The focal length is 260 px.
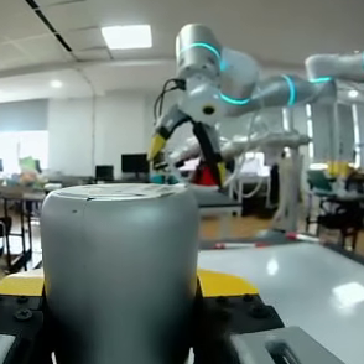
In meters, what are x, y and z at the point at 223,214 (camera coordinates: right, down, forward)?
(0.251, 0.196, 1.555)

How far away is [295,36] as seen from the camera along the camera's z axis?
2914 mm

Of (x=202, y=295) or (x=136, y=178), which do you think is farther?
(x=136, y=178)

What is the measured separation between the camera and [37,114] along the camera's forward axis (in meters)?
4.352

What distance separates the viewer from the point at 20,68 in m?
3.370

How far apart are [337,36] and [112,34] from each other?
3.045 metres

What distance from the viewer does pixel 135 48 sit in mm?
3369

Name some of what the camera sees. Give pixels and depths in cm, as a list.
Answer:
- probe [121,275]: 6.8 cm

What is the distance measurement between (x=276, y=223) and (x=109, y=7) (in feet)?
8.950

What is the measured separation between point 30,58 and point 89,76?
106.6cm

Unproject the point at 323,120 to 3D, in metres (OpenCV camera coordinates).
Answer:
(3.029, -1.170, 4.826)

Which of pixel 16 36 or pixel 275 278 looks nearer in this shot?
pixel 275 278

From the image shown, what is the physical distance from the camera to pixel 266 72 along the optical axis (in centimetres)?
394.8

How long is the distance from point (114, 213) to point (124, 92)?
4968 millimetres

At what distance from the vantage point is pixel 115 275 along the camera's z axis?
0.067m

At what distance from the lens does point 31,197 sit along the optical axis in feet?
5.748

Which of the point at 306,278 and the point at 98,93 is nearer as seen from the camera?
the point at 306,278

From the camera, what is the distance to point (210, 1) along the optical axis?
7.440 feet
